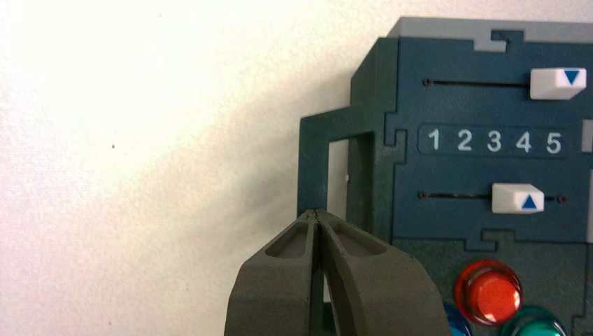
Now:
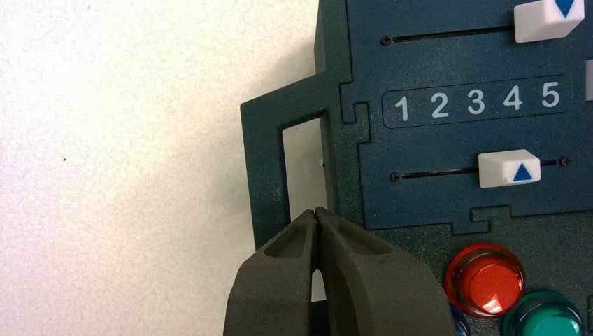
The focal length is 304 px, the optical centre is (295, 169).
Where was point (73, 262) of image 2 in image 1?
[103, 244]
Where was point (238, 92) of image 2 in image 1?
[282, 106]
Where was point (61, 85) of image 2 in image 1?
[123, 79]
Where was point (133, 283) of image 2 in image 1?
[157, 272]
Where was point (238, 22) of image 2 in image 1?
[291, 47]
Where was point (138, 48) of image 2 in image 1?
[199, 57]
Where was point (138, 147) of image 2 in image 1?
[184, 144]
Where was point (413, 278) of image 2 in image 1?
on the gripper
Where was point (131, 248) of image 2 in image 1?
[161, 237]
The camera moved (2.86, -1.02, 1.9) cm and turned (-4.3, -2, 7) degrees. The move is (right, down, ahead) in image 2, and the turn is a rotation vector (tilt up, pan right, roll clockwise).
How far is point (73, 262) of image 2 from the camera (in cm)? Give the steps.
Match in image 1: (103, 244)
Lens distortion: small
Corrected for the turn = (103, 244) rotated by (4.3, 2, -7) degrees = (129, 240)
Parallax in x = 129 − 73 = 56 px
Pixels from centre = 129 − 295 = -166 px
Depth = (focal length × move right − pixels from centre × move ahead) ÷ parallax = (304 × 2.86 − (-166) × 1.9) ÷ 56 = (869.44 − (-315.4)) ÷ 56 = 1184.84 ÷ 56 = 21.2 cm
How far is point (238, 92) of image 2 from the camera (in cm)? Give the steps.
Match in image 1: (282, 106)
Lens distortion: small
Corrected for the turn = (282, 106) rotated by (4.3, 2, -7) degrees = (283, 83)
Parallax in x = 283 − 238 = 45 px
Pixels from centre = 283 − 295 = -12 px
Depth = (focal length × move right − pixels from centre × move ahead) ÷ parallax = (304 × 2.86 − (-12) × 1.9) ÷ 45 = (869.44 − (-22.8)) ÷ 45 = 892.24 ÷ 45 = 19.8 cm
